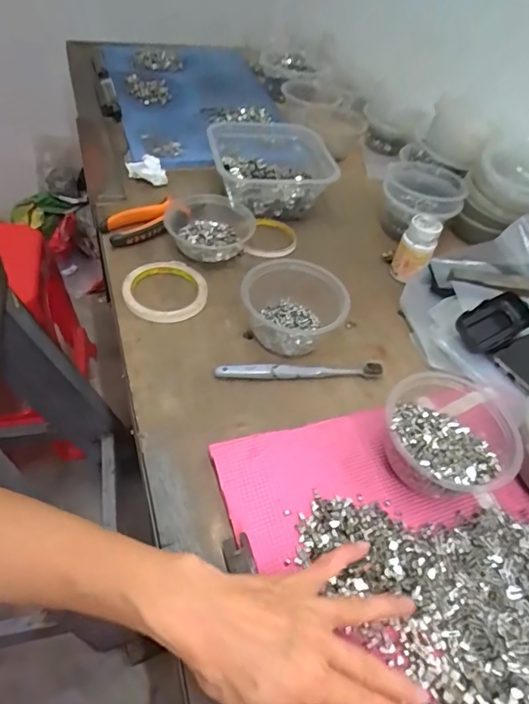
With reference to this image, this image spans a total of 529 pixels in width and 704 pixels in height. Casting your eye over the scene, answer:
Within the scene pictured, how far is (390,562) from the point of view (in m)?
0.369

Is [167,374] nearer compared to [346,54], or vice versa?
[167,374]

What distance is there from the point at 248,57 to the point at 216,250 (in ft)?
2.150

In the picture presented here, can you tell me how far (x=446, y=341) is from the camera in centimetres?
55.7

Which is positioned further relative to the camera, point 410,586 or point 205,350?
point 205,350

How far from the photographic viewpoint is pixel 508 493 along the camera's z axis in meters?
0.435

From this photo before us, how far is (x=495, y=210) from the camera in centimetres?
65.3

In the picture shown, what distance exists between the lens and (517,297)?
591 mm

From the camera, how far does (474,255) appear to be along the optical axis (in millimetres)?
649

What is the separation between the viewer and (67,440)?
3.408 ft

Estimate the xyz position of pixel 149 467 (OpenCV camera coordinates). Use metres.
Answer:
(-0.102, 0.103, 0.422)

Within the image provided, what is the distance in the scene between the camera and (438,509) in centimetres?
41.8

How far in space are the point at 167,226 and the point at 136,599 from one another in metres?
0.459

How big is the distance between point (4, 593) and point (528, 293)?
63.8 centimetres

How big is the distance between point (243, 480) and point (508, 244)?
1.613 feet

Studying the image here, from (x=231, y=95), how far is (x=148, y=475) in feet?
2.959

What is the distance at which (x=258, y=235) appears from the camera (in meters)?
0.659

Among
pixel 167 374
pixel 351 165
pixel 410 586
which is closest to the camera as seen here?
pixel 410 586

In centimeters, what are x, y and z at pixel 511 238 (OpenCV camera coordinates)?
(33.5, -15.5, 64.5)

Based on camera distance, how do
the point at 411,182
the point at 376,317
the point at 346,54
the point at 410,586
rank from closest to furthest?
the point at 410,586 < the point at 376,317 < the point at 411,182 < the point at 346,54

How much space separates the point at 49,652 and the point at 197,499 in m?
0.722

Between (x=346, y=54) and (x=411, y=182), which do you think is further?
(x=346, y=54)

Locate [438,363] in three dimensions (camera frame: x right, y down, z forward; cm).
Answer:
(20.0, 1.4, 54.6)
